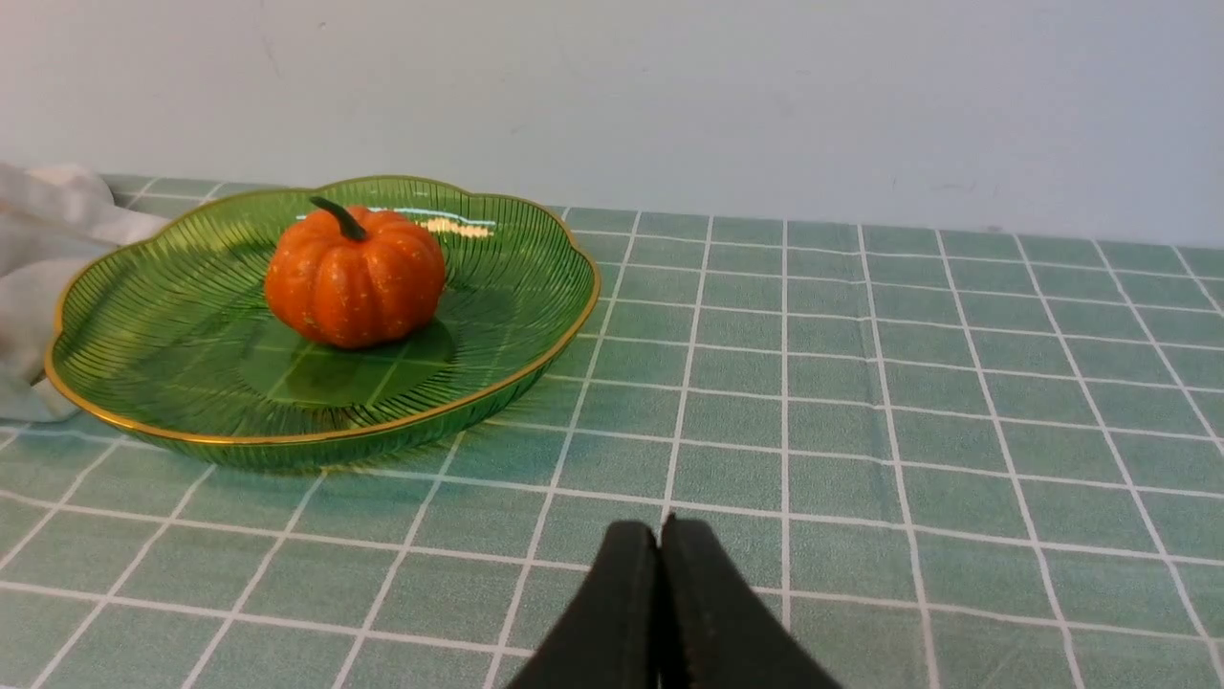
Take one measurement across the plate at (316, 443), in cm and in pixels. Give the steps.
True size ≈ 23.6 cm
Opposite edges: (47, 360), (599, 293)
Apparent size = sqrt((599 - 47)^2 + (360 - 293)^2) = 556 px
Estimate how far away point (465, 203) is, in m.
0.488
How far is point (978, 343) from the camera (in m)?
0.433
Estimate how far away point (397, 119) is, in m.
0.562
